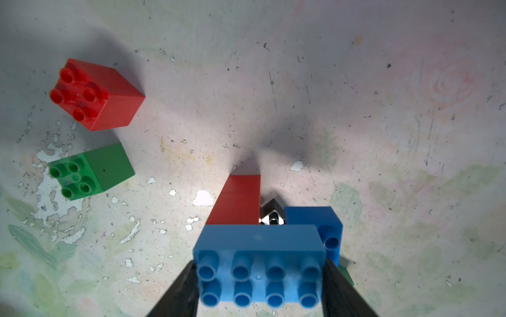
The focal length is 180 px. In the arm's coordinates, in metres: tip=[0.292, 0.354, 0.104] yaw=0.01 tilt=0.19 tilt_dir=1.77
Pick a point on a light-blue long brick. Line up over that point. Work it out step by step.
Light-blue long brick: at (257, 247)
Where the gripper would land: (256, 265)
Offset right in the picture ≈ 0.000 m
Offset up in the picture ≈ 0.021 m
Picture right, in the arm's axes = (cos(yaw), sin(yaw)) = (cos(0.01), sin(0.01)) = (1.000, 0.010)
Picture up, in the arm's axes = (-sin(yaw), cos(yaw)) = (-0.010, 1.000)
Move = offset right × picture right + offset up × picture up = 0.000 × (1.000, 0.010) + 0.021 × (-0.010, 1.000) = (0.000, 0.021) m
Target = tip + move = (0.292, 0.354) + (0.000, 0.021) = (0.292, 0.375) m
Distance to move = √(0.000² + 0.021²) = 0.021 m
Already lined up (within 0.02 m)? 0.021 ≥ 0.02, so no
